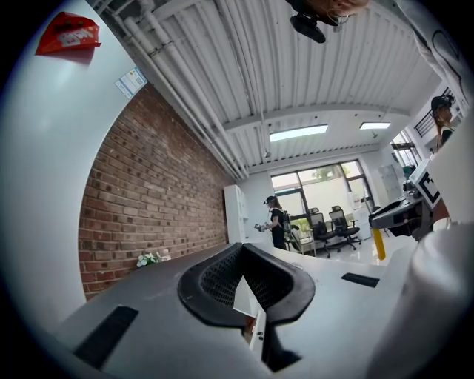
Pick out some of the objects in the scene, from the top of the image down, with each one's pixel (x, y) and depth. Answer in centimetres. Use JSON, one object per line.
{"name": "white cabinet", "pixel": [236, 210], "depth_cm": 209.6}
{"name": "black office chair", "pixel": [320, 232], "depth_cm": 246.7}

